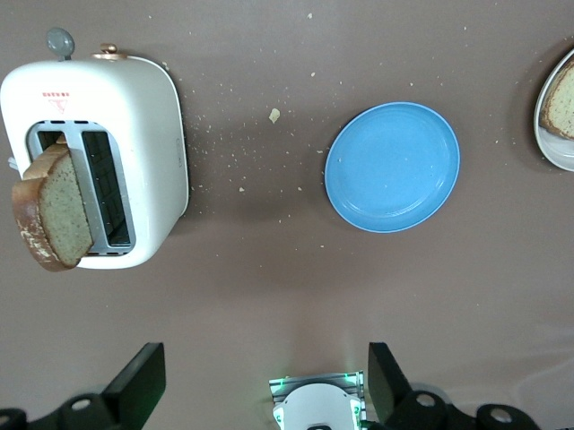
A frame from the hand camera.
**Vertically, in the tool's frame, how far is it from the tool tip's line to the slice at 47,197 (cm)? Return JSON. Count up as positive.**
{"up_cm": 6.8}

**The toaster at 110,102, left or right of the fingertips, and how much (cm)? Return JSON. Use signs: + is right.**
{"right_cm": -15.8}

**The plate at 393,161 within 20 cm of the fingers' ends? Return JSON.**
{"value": false}

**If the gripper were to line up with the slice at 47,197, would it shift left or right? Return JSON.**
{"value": "left"}

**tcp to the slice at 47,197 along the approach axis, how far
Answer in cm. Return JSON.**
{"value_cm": 14.4}

